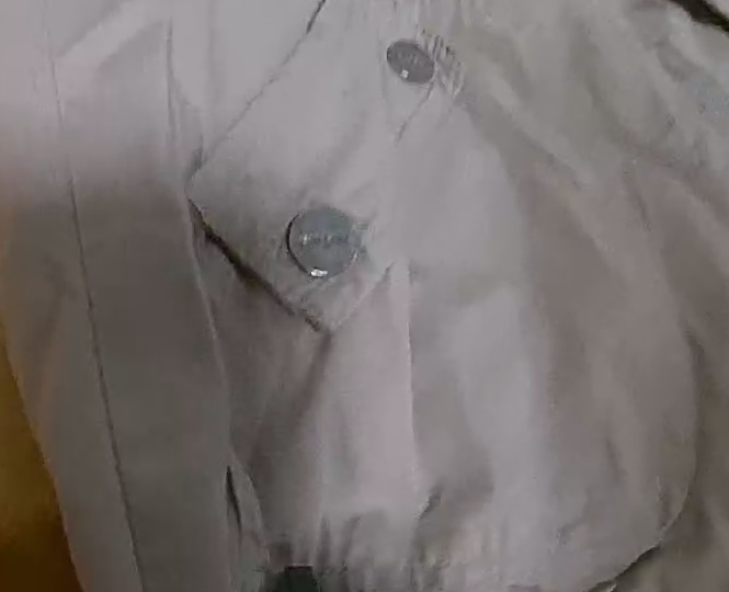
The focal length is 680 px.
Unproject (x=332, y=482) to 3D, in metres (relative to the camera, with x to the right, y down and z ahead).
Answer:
(-0.006, 0.035, 0.125)

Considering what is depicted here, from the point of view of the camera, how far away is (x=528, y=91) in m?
0.198

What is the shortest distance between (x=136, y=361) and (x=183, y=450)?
1.6cm

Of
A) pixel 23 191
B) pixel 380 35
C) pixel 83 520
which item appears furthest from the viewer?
pixel 380 35

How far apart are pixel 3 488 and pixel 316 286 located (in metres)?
0.075

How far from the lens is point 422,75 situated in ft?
0.624

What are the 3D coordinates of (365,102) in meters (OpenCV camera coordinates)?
(0.002, -0.050, 0.172)

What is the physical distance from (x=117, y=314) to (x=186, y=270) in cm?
1.4

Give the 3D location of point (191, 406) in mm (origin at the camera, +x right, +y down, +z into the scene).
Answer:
(-26, 17, 100)

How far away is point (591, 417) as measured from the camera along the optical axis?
0.513ft

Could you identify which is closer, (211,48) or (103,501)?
(103,501)

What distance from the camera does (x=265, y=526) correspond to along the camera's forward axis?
0.116 metres

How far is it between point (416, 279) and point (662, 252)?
78 millimetres

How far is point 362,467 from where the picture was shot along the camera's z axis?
0.129m

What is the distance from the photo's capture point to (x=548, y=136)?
19.2 cm

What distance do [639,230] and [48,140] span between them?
6.00 inches

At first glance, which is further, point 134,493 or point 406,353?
point 406,353

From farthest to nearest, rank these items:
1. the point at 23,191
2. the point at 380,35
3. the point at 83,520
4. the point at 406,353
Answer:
the point at 380,35, the point at 406,353, the point at 23,191, the point at 83,520

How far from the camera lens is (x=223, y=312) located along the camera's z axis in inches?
5.17

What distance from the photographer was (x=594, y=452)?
0.153m

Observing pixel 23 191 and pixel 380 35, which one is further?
pixel 380 35

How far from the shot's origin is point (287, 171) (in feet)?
0.491
